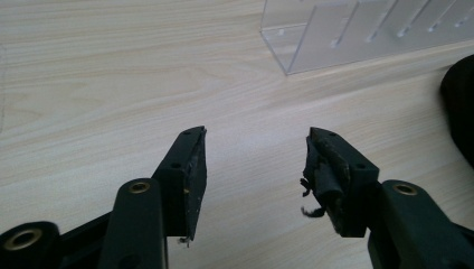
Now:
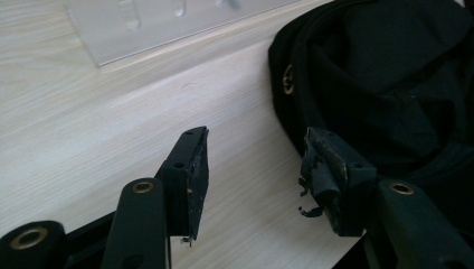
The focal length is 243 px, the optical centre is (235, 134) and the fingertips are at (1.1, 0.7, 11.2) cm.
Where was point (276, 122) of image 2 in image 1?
[457, 152]
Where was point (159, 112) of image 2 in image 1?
[342, 122]
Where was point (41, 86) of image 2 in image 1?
[244, 84]
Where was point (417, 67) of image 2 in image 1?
out of view
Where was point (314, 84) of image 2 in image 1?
out of view
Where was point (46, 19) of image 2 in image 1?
[245, 34]
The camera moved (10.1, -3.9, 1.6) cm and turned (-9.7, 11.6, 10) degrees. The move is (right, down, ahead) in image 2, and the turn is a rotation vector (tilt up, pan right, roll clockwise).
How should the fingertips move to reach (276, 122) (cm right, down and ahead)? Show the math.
In image 1: (457, 152)
Lens distortion: small
Without the rotation = (457, 152) rotated by (9.7, -11.6, -10) degrees = (379, 81)
Parallax in x = 379 − 276 = 103 px
Pixels from centre = 379 − 235 = 144 px
Depth = (focal length × move right − pixels from centre × move ahead) / parallax = (243 × 10.1 − 144 × 1.6) / 103 = (2454.3 − 230.4) / 103 = 2223.9 / 103 = 21.6 cm
Right of the camera = (x − centre x) × depth / focal length = (276 − 235) × 21.6 / 243 = 3.6 cm
Down from the camera = (y − centre y) × depth / focal length = (122 − 134) × 21.6 / 243 = -1.1 cm
Offset = (right, down, depth) − fingertips = (3.6, -1.1, 21.6) − (1.1, 0.7, 11.2) = (2.5, -1.8, 10.4) cm
Between the fingers? no
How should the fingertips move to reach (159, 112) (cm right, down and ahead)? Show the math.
In image 1: (342, 122)
Lens distortion: small
Without the rotation = (342, 122) rotated by (9.7, -11.6, -10) degrees = (283, 68)
Parallax in x = 283 − 159 = 124 px
Pixels from centre = 283 − 235 = 48 px
Depth = (focal length × move right − pixels from centre × move ahead) / parallax = (243 × 10.1 − 48 × 1.6) / 124 = (2454.3 − 76.8) / 124 = 2377.5 / 124 = 19.2 cm
Right of the camera = (x − centre x) × depth / focal length = (159 − 235) × 19.2 / 243 = -6.0 cm
Down from the camera = (y − centre y) × depth / focal length = (112 − 134) × 19.2 / 243 = -1.7 cm
Offset = (right, down, depth) − fingertips = (-6.0, -1.7, 19.2) − (1.1, 0.7, 11.2) = (-7.1, -2.4, 8.0) cm
Between the fingers? no
